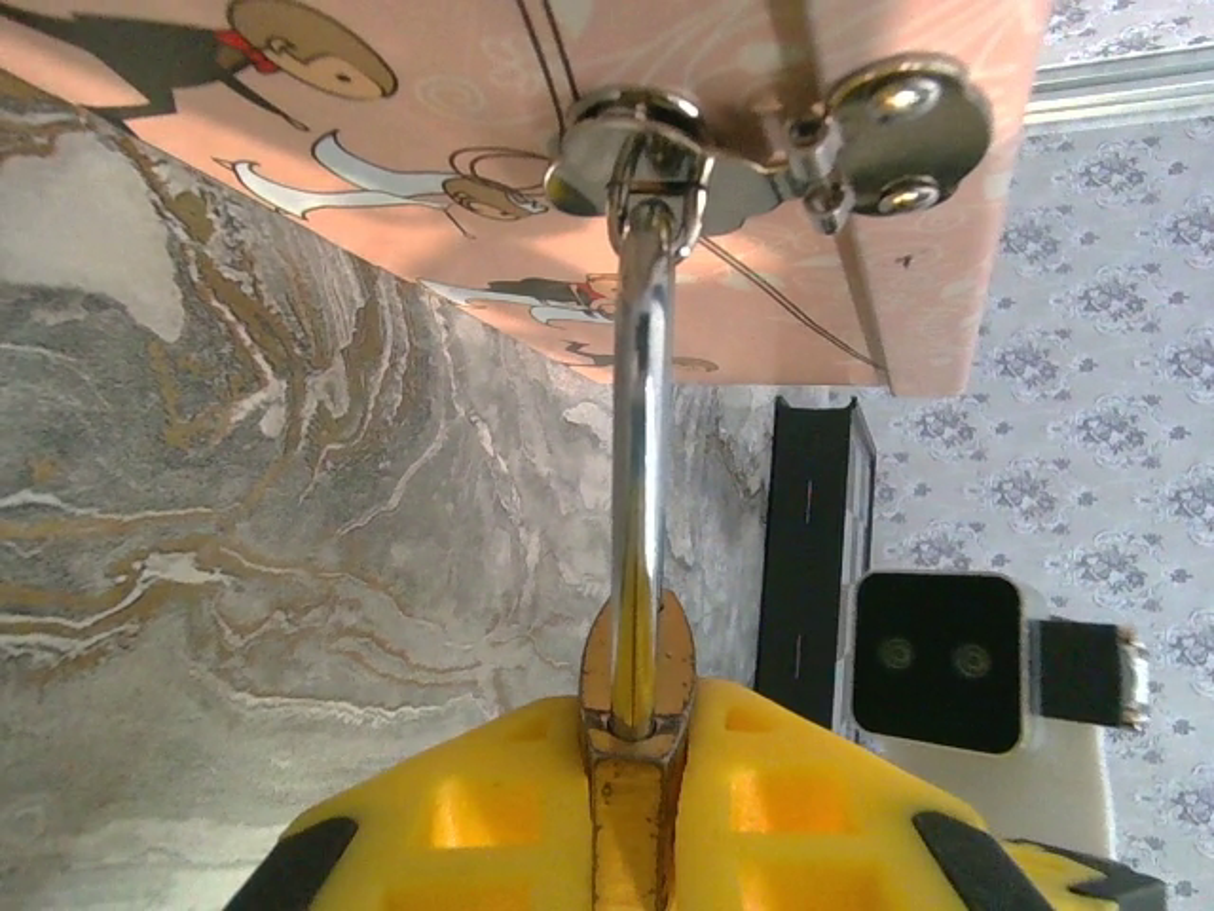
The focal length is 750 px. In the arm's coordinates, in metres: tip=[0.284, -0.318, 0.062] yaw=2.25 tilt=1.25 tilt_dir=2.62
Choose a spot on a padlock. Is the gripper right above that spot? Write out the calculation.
Padlock: pixel (636, 674)
Where the gripper would land: (332, 686)
Gap right in the image ≈ -0.020 m (measured parallel to the ground, though from here the point appears right of the landing spot)
Gap up in the image ≈ 0.016 m
Image right, in the arm's axes = (cos(yaw), sin(yaw)) = (cos(2.25), sin(2.25)) = (-0.628, 0.778)
Image up, in the arm's axes = (-sin(yaw), cos(yaw)) = (-0.778, -0.628)
Move = gap right × image right + gap up × image up = -0.020 × (-0.628, 0.778) + 0.016 × (-0.778, -0.628) = (0.000, -0.026) m
New position = tip + move = (0.284, -0.318) + (0.000, -0.026) = (0.284, -0.344) m
Length of the move = √(0.000² + (-0.026)²) = 0.026 m
Lined up (within 0.02 m)? 0.026 ≥ 0.02, so no
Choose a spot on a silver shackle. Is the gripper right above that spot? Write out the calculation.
Silver shackle: pixel (640, 418)
Where the gripper would land: (332, 686)
Gap right in the image ≈ -0.027 m (measured parallel to the ground, though from here the point appears right of the landing spot)
Gap up in the image ≈ 0.041 m
Image right, in the arm's axes = (cos(yaw), sin(yaw)) = (cos(2.25), sin(2.25)) = (-0.628, 0.778)
Image up, in the arm's axes = (-sin(yaw), cos(yaw)) = (-0.778, -0.628)
Move = gap right × image right + gap up × image up = -0.027 × (-0.628, 0.778) + 0.041 × (-0.778, -0.628) = (-0.015, -0.047) m
New position = tip + move = (0.284, -0.318) + (-0.015, -0.047) = (0.269, -0.365) m
Length of the move = √((-0.015)² + (-0.047)²) = 0.049 m
Lined up (within 0.02 m)? 0.049 ≥ 0.02, so no
